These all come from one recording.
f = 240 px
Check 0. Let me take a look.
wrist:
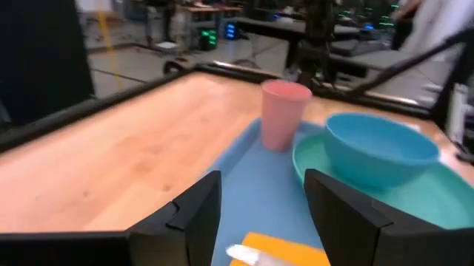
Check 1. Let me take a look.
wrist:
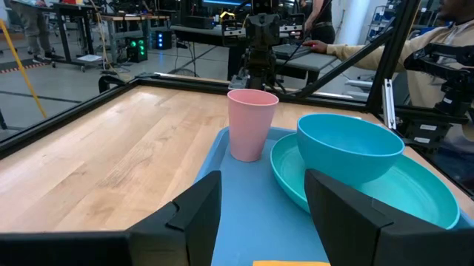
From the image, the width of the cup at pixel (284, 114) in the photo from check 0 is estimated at 69 mm.
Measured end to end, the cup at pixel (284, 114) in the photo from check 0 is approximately 128 mm.
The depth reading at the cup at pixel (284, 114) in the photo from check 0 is 395 mm.
